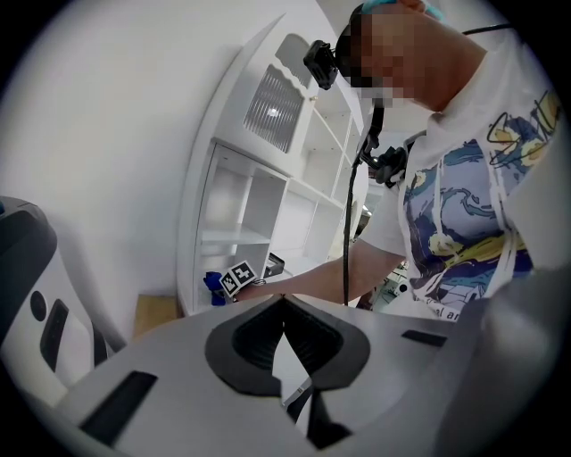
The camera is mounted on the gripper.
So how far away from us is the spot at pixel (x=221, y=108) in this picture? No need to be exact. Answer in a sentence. The spot at pixel (x=221, y=108) lies at roughly 0.24 m from the camera.
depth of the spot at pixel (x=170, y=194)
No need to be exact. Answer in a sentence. The z-distance from the camera to the spot at pixel (x=170, y=194) is 0.39 m.
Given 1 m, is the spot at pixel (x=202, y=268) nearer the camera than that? yep
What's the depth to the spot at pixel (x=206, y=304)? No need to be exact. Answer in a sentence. Along the camera's viewing axis, the spot at pixel (x=206, y=304) is 0.39 m out.
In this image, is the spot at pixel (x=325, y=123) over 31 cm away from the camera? yep
